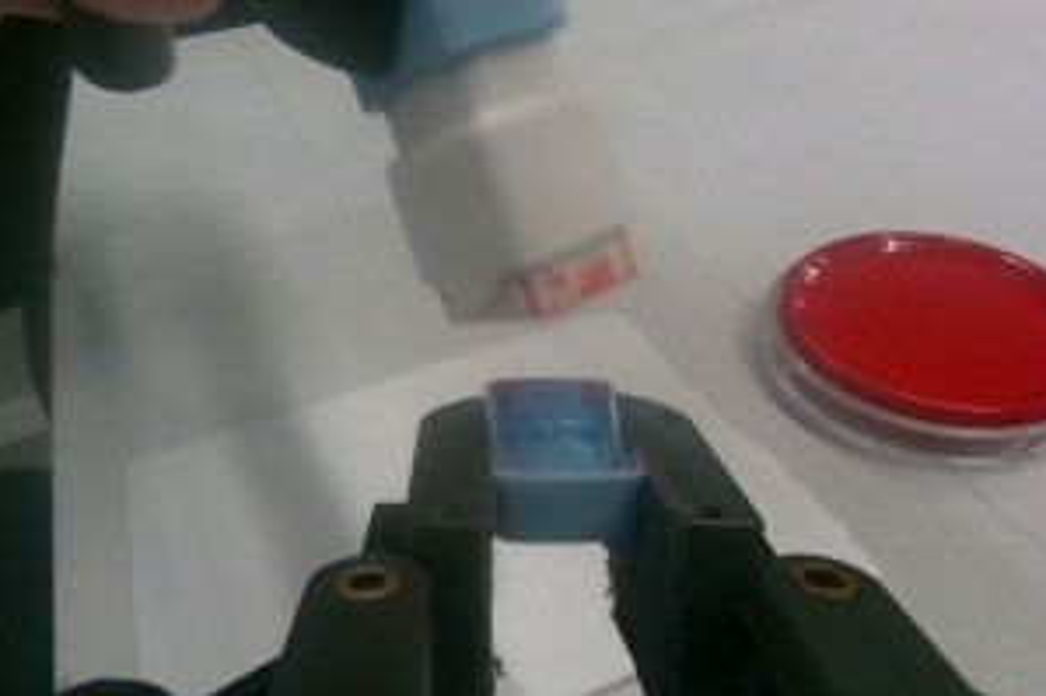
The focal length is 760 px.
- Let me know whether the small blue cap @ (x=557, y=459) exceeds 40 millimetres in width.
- Nope.
